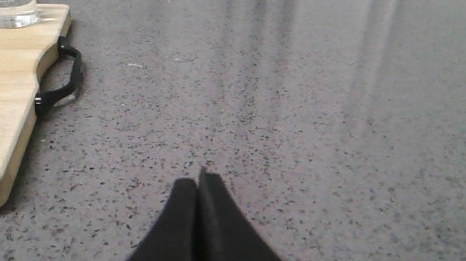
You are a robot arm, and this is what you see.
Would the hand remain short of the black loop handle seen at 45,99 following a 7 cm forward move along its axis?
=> yes
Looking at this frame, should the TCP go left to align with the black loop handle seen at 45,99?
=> yes
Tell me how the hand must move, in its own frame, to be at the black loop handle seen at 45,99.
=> left: 9.7 cm / down: 3.1 cm / forward: 15.8 cm
